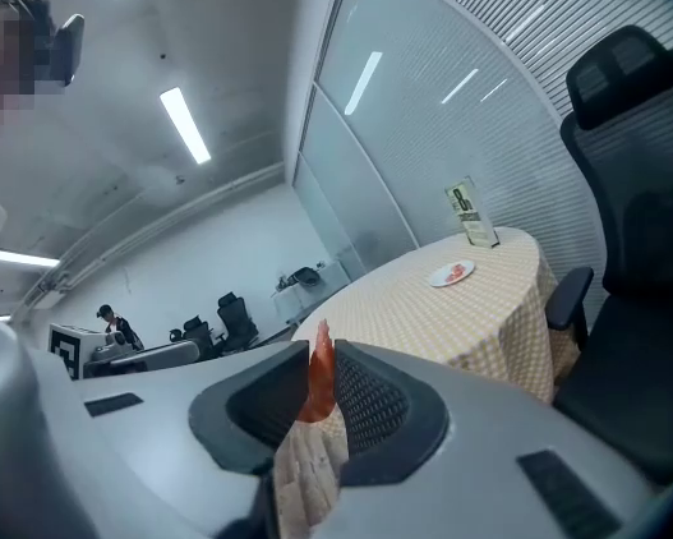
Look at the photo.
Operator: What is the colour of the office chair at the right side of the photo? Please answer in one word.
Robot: Black
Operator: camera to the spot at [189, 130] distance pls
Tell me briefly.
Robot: Depth: 1.41 m.
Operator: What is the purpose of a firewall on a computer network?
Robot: A firewall monitors network traffic and blocks connections that its security rules do not permit.
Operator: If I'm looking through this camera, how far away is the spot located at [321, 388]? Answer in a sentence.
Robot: The spot located at [321, 388] sits about 0.10 m away.
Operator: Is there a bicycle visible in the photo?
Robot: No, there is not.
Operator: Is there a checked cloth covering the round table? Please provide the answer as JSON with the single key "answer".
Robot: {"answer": "yes"}
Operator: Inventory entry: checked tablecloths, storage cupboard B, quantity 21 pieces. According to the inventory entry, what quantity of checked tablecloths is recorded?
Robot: The recorded quantity is 21 pieces.
